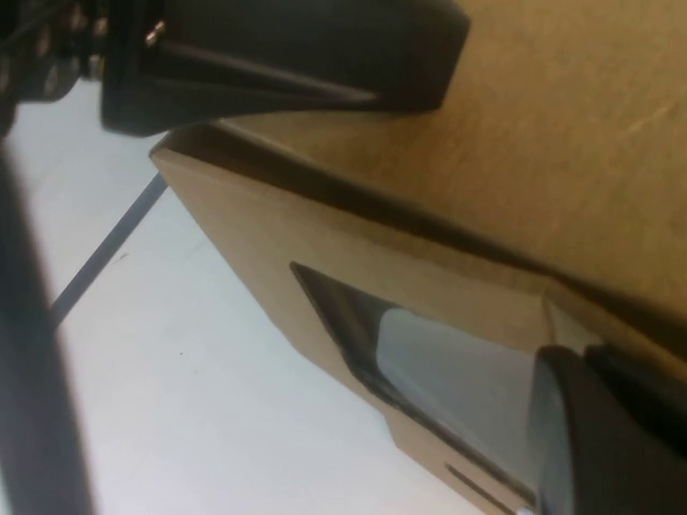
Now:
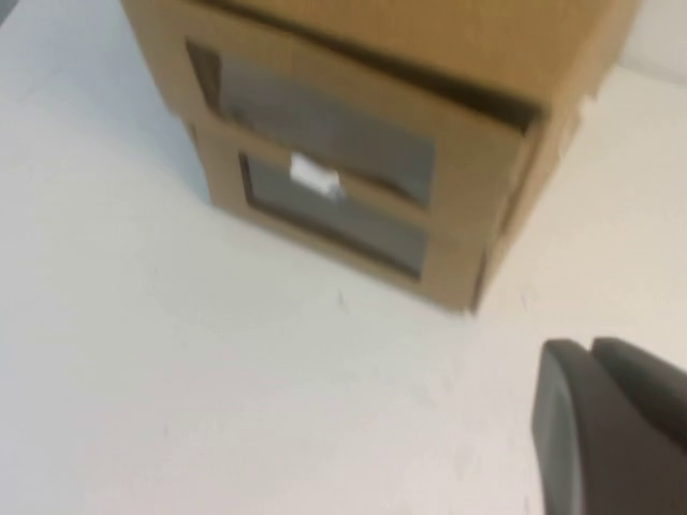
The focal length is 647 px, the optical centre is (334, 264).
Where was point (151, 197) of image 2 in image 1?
[317, 410]
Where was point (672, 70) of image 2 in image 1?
out of view
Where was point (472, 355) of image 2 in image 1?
out of view
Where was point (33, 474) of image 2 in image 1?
out of view
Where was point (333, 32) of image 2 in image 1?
[667, 304]
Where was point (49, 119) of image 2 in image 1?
[214, 281]
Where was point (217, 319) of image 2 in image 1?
out of view
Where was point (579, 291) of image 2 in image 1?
out of view
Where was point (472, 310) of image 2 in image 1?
out of view
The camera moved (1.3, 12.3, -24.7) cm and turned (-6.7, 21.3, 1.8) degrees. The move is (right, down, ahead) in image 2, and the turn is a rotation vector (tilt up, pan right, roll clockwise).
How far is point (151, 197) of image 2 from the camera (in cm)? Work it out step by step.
In image 1: (317, 410)
Lens distortion: small
Without the rotation = (317, 410) rotated by (6.7, -21.3, -1.8) degrees = (69, 344)
Parallax in y = 344 − 197 = 147 px
Pixels from centre = 344 − 264 = 80 px
Depth = (focal length × move down − pixels from centre × move ahead) ÷ parallax = (647 × 12.3 − 80 × (-24.7)) ÷ 147 = (7958.1 − (-1976)) ÷ 147 = 9934.1 ÷ 147 = 67.6 cm
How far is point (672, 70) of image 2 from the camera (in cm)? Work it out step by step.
In image 1: out of view, so can't triangulate
Depth ≈ 69.0 cm
